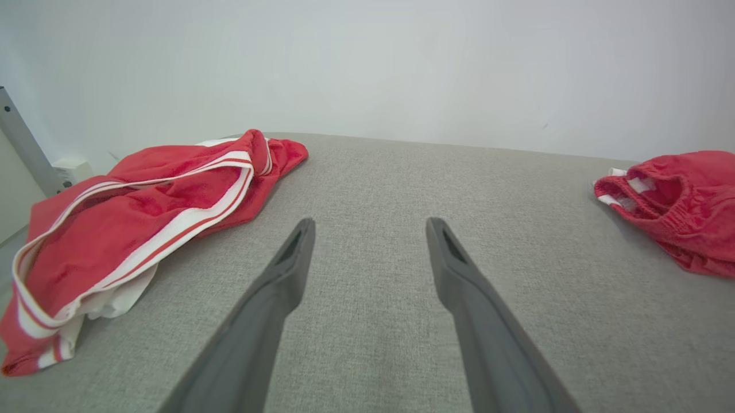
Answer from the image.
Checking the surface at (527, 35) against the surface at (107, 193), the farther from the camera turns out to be the surface at (527, 35).
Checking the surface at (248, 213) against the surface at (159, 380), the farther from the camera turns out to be the surface at (248, 213).
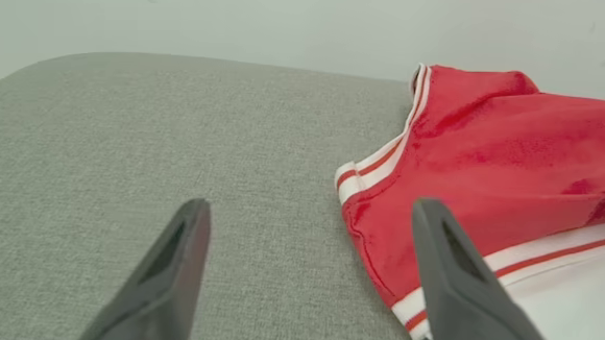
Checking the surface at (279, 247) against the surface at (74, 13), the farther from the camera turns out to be the surface at (74, 13).
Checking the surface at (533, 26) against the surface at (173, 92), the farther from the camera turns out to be the surface at (533, 26).
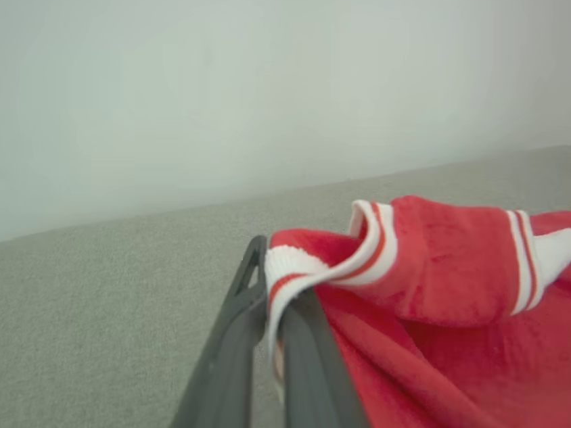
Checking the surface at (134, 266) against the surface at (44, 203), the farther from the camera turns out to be the surface at (44, 203).
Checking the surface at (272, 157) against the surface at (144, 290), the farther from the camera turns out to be the surface at (272, 157).
